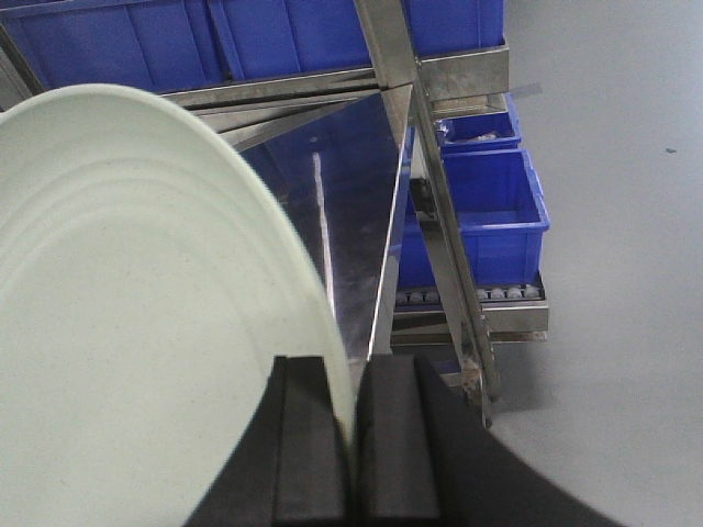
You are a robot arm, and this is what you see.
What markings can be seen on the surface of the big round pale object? It has faint curved ridges that follow its rim.
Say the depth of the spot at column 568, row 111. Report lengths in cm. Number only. 213.5
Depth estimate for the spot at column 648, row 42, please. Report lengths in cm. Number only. 236.4
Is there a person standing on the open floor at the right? No, there is nobody standing on the floor there.
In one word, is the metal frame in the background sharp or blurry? Sharp
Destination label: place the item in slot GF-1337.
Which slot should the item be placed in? Slot GF-1337
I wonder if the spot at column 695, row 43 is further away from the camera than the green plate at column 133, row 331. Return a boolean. True
